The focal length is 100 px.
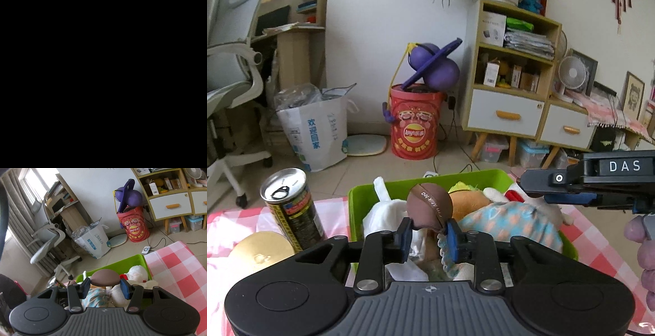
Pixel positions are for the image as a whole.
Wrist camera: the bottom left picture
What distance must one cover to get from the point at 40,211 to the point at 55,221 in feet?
0.968

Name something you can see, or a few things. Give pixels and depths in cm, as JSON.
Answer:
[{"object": "checked tablecloth", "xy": [185, 279], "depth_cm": 18.7}, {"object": "white plush", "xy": [138, 273], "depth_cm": 19.4}]

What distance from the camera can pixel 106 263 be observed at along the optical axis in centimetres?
98.9

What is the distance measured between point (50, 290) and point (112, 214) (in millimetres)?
1178

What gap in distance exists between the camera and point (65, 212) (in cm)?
109.2

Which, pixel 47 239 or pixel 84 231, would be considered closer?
pixel 84 231

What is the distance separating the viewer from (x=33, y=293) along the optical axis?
125.5 cm

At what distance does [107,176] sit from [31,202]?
5.032ft

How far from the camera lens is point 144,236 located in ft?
2.995

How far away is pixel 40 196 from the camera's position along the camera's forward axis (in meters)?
1.370

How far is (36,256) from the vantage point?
881 mm

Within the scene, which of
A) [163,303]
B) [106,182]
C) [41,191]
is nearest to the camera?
[163,303]

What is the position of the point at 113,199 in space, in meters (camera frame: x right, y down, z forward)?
(0.106, -0.605, 0.989)

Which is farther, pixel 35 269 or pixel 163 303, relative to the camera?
pixel 35 269

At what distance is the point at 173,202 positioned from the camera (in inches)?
21.29

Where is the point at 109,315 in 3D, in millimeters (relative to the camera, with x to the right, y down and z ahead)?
(4, 37, 49)

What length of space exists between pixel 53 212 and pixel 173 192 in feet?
5.928

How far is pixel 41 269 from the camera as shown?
1.353 m
